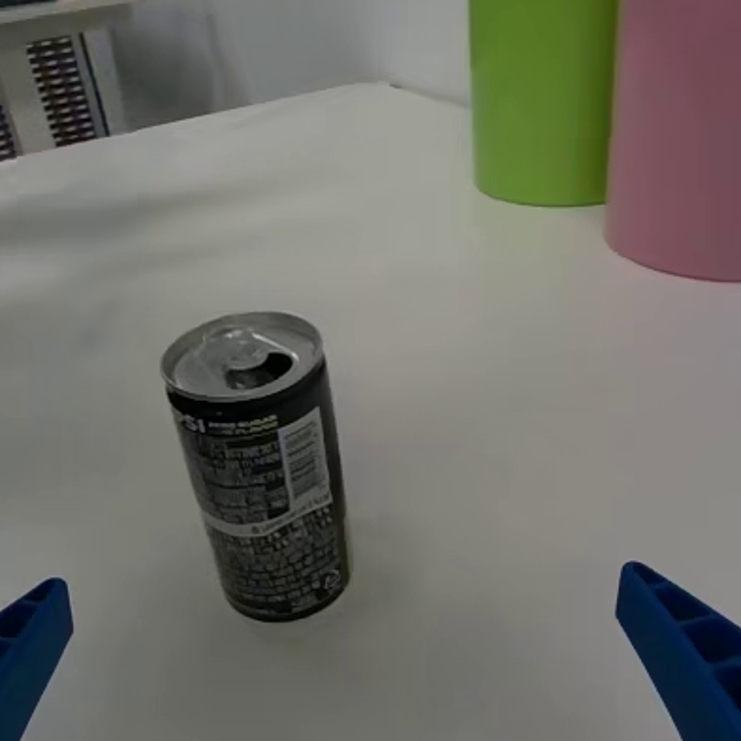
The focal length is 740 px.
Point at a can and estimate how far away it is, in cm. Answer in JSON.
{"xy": [254, 422], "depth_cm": 22.0}
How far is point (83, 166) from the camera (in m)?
0.836
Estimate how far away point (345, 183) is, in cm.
69.2
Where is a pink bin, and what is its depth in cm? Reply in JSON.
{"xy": [706, 100], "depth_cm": 40.8}
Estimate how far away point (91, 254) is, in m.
0.601
